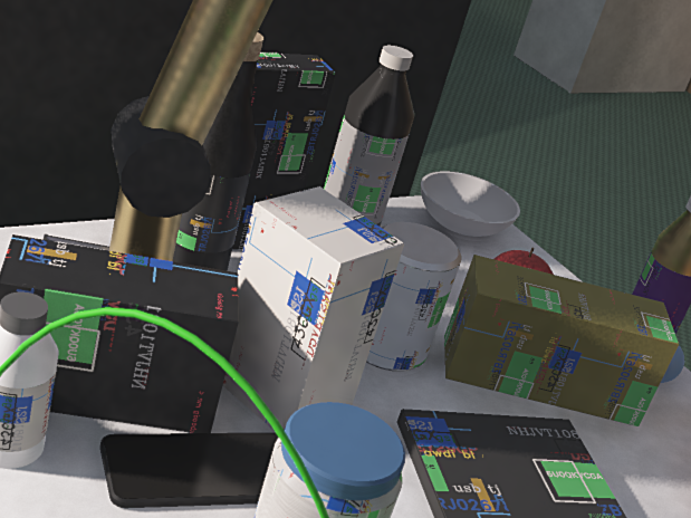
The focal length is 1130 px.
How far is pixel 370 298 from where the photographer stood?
32.51 inches

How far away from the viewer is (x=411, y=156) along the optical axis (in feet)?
4.610

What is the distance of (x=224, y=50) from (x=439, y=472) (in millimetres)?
348

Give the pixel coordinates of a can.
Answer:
(414, 297)

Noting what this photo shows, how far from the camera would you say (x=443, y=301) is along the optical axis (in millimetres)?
945

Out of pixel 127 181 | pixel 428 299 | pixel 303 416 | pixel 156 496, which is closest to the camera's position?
pixel 303 416

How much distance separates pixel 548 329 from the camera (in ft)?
3.106

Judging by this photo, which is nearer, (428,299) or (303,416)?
(303,416)

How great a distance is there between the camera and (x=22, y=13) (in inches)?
40.34

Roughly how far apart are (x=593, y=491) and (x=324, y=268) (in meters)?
0.282

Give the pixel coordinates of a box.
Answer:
(128,349)

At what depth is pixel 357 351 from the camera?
85.4 cm

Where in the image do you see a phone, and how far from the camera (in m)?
[185, 468], 0.785 m

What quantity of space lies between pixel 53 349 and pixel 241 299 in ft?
0.544

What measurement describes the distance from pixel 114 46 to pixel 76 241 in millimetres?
213

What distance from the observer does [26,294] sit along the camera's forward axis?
0.726m

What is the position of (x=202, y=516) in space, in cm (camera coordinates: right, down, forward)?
(-9.7, 17.4, 76.2)

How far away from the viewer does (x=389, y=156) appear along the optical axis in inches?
43.78

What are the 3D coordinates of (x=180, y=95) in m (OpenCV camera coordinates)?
(-0.120, -0.118, 0.812)

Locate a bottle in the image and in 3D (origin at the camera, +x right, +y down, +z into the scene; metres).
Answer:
(681, 257), at (0.305, -0.002, 1.035)
